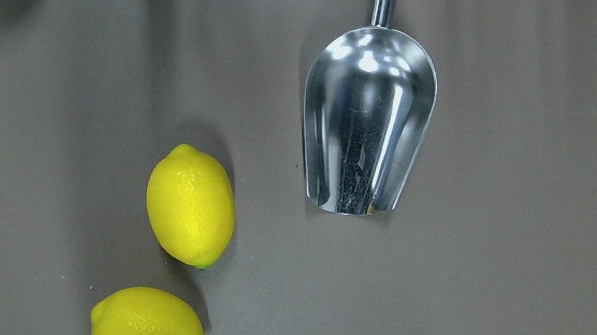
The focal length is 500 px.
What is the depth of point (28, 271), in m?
0.409
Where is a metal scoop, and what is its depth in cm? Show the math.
Pixel: (372, 83)
Opposite edges: (331, 43), (436, 82)
Size in pixels = sqrt((436 - 331)^2 + (82 - 43)^2) = 112 px
True size: about 8.3 cm
Depth = focal length * true size / size in pixels = 500 * 8.3 / 112 = 37.1 cm
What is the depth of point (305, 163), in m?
0.404
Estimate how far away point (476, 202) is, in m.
0.409
